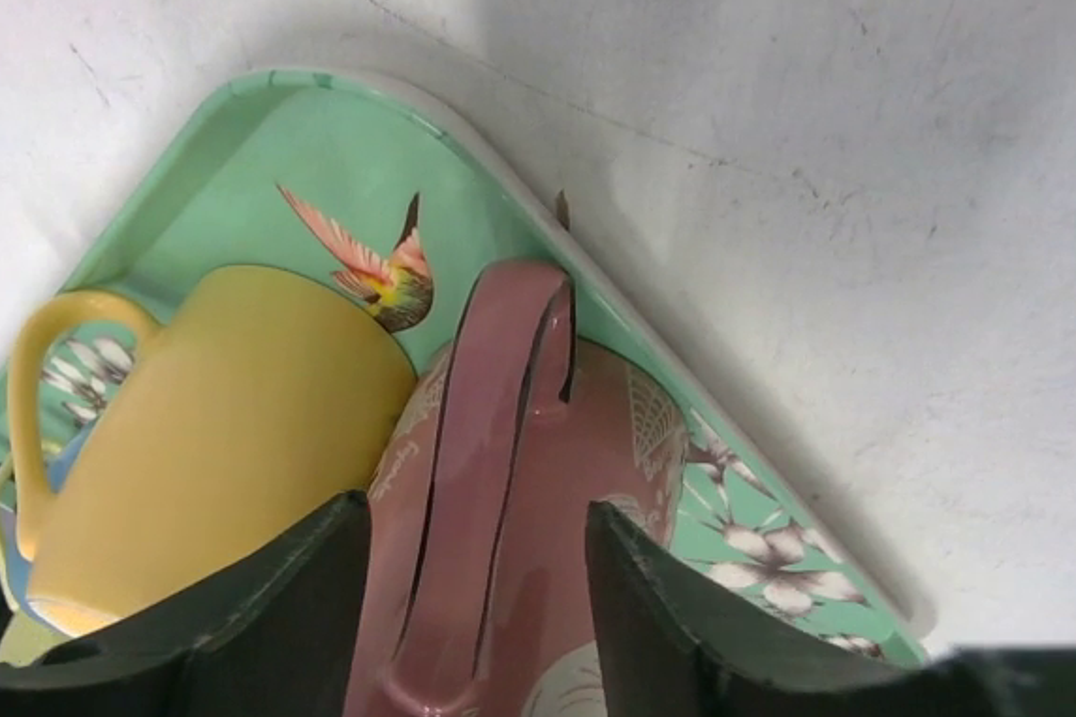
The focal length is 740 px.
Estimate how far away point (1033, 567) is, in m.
0.223
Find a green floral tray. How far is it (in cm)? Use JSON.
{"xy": [300, 168], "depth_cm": 18.0}
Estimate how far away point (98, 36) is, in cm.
17.1
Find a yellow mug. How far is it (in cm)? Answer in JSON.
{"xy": [258, 407], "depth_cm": 19.0}
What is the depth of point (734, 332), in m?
0.184
